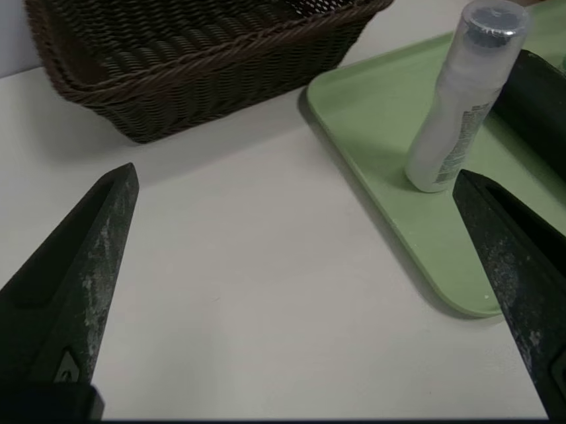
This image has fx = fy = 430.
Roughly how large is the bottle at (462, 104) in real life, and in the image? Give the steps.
Real size ≈ 15.0 cm
Opposite edges: (429, 192), (503, 0)
Size in pixels = √((503 - 429)² + (192 - 0)²) = 206 px
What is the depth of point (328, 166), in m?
0.379
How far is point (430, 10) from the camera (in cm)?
50.8
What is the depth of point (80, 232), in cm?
9.2
